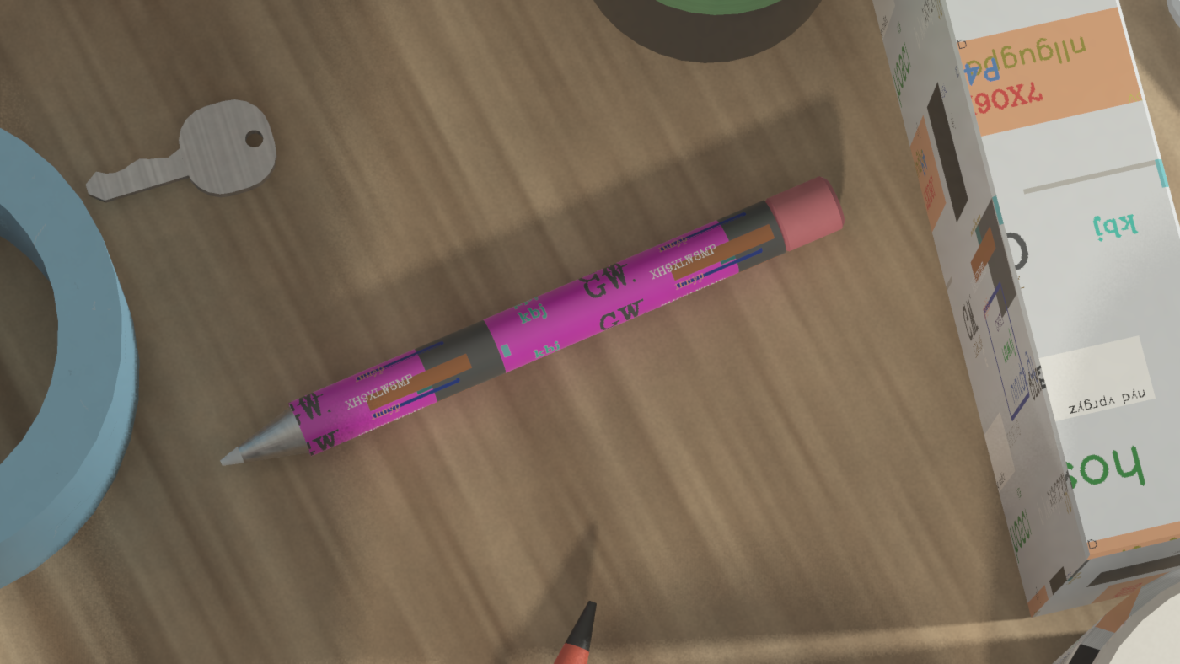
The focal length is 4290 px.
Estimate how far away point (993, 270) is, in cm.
88.3
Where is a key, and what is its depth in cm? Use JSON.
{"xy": [202, 157], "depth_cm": 94.8}
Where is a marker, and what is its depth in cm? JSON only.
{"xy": [547, 323], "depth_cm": 93.4}
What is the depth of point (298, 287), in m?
0.947
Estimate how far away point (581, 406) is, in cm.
94.3
